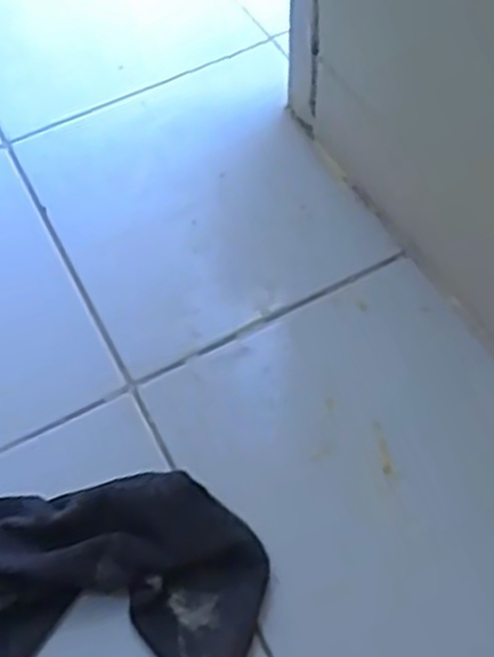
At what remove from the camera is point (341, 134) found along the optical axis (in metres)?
0.802

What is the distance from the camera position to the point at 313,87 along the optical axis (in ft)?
2.550

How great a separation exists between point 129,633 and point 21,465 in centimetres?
14.1

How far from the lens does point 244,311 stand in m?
0.726

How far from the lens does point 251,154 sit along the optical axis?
2.676ft

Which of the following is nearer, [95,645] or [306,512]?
[95,645]

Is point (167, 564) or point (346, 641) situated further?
point (346, 641)

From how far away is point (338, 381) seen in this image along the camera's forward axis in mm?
687

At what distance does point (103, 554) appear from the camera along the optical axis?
60.0 centimetres

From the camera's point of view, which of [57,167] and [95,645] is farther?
[57,167]

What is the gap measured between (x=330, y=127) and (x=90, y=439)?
1.164 ft

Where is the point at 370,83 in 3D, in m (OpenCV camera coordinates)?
(0.110, -0.216, 0.763)

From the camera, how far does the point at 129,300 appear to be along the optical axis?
2.429 feet

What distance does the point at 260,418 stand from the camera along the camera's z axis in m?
0.677

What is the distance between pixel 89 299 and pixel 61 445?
0.441ft

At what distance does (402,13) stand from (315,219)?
19.2 centimetres

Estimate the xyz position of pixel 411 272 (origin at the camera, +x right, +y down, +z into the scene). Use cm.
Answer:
(13.7, -4.8, 74.3)

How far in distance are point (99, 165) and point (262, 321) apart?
226mm

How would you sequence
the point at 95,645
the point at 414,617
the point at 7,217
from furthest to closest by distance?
the point at 7,217
the point at 414,617
the point at 95,645

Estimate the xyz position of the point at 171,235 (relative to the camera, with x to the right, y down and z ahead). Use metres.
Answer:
(-0.066, -0.082, 0.770)

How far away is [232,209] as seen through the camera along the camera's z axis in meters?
0.783

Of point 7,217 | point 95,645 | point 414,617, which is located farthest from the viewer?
point 7,217

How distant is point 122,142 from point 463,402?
385 millimetres
